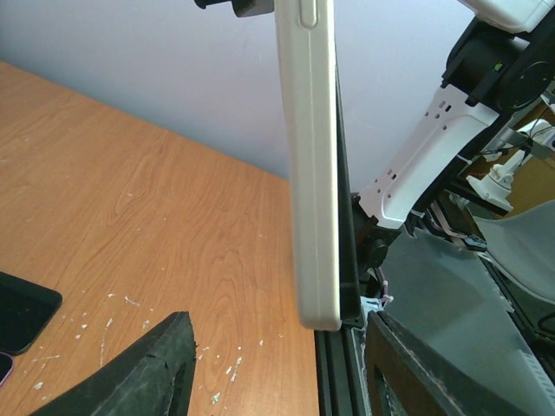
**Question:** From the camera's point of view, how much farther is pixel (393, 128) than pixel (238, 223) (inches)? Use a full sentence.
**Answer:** The offset in depth of pixel (393, 128) relative to pixel (238, 223) is 6.7 inches.

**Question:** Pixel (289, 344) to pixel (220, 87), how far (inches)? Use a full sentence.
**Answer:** The distance of pixel (289, 344) from pixel (220, 87) is about 20.8 inches.

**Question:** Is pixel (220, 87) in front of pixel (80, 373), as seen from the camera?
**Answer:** nope

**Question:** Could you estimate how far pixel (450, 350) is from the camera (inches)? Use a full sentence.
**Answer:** The camera sees pixel (450, 350) at a depth of 22.7 inches.

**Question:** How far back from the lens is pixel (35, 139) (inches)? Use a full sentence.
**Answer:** In camera coordinates, pixel (35, 139) has a depth of 20.7 inches.

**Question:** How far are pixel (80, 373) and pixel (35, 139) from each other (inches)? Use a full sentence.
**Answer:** The vector from pixel (80, 373) to pixel (35, 139) has a length of 15.3 inches.

